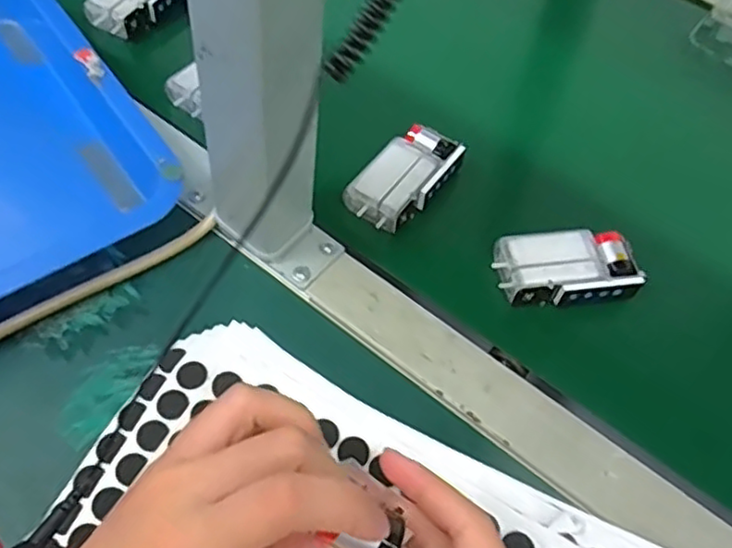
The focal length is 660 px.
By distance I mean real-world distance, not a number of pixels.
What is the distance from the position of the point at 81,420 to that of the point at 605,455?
10.56 inches

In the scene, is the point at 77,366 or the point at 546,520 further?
the point at 77,366

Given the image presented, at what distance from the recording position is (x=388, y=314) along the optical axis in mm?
378

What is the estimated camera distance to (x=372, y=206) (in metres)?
0.406

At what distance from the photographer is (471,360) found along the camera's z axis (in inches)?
14.42

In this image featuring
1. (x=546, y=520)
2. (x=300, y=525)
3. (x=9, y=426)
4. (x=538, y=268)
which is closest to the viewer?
(x=300, y=525)

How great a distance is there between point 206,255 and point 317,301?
7.1 cm

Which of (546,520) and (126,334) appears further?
(126,334)

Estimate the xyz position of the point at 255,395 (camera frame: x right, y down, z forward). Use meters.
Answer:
(-0.039, 0.043, 0.233)

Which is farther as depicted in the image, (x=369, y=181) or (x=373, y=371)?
(x=369, y=181)

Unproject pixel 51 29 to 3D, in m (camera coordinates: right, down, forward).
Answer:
(-0.225, -0.175, 0.469)

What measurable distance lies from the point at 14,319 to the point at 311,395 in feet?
0.543

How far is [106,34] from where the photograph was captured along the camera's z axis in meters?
0.488

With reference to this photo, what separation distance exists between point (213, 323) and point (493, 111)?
54.4 cm

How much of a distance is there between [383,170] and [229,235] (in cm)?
10.4

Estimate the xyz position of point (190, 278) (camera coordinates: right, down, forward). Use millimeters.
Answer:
(-101, 3, 379)

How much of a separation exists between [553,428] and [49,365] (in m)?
0.267

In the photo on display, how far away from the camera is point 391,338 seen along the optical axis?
372mm

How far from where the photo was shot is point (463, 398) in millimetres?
355

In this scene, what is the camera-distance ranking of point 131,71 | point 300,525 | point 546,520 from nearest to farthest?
point 300,525
point 546,520
point 131,71

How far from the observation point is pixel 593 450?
0.345 m

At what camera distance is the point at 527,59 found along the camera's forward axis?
2.412 feet

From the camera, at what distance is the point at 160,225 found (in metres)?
0.386
